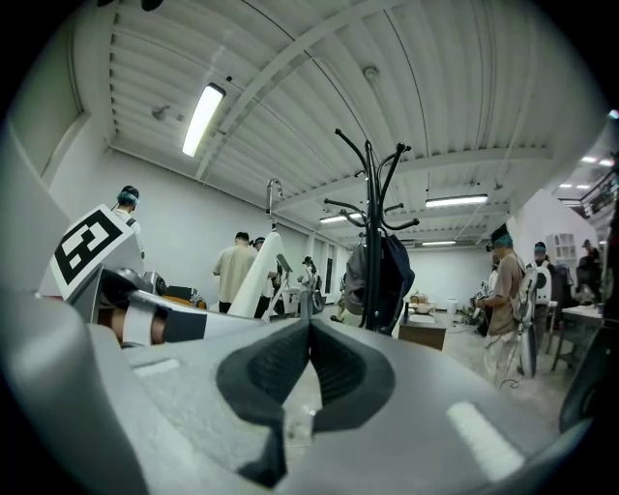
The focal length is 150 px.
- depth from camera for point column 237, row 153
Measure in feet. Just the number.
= 6.9
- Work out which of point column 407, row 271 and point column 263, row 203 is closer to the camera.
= point column 407, row 271
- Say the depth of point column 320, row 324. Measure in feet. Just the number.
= 0.3
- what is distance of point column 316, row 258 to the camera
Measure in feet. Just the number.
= 15.7
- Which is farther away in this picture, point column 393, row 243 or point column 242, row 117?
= point column 242, row 117
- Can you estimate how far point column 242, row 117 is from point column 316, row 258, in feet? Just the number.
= 13.5
